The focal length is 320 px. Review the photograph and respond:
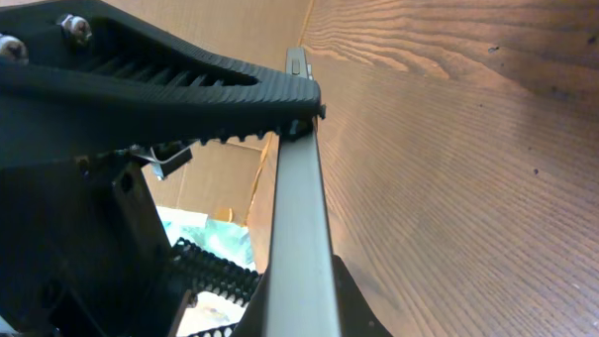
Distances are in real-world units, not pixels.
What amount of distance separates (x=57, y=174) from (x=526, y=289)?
8.63 inches

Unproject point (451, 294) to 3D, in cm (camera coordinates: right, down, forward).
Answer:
(10.2, 8.4, 21.5)

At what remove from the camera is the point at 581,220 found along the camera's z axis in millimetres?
156

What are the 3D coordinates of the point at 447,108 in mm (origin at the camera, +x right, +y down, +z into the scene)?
(117, -48, 256)

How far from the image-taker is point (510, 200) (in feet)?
0.629

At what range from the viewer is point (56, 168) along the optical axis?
96 millimetres

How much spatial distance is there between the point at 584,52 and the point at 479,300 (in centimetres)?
15.0

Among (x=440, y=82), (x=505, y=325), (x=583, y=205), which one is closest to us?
(x=583, y=205)

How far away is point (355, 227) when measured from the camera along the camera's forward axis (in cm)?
34.5

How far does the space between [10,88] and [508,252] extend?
22.4 cm

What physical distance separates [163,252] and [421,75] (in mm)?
259

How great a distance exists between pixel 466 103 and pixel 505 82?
0.099 feet

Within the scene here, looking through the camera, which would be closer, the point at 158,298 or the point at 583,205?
the point at 158,298

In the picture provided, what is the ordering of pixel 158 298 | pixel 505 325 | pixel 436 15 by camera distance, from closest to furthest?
pixel 158 298
pixel 505 325
pixel 436 15

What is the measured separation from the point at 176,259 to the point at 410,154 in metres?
0.216

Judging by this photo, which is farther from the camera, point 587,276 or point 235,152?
point 235,152

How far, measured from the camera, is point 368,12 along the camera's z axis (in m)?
0.424

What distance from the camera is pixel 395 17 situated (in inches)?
14.15

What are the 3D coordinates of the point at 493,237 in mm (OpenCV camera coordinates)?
(119, 42, 197)

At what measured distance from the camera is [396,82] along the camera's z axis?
0.330 meters

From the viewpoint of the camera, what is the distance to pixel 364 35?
16.63 inches

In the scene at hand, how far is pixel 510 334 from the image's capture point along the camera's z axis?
0.575 ft

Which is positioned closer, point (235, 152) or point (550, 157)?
point (550, 157)
